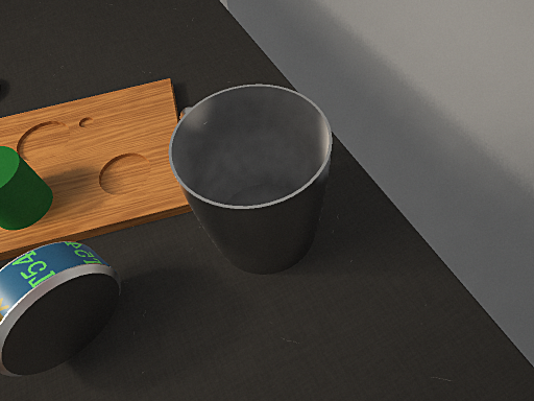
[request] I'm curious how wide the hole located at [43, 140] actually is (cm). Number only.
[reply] 5.3
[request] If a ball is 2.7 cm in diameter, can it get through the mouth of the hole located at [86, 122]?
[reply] No
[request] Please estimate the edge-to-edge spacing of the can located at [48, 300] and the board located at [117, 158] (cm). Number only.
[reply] 4.4
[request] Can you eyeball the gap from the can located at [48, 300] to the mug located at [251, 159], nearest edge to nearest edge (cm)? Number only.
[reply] 6.6
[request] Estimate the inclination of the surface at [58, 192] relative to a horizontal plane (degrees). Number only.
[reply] 0
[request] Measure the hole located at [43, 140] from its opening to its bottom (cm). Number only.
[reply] 0.4
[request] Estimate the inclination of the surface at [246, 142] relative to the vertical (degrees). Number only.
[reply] 4
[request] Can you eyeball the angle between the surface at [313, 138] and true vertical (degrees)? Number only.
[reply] 2
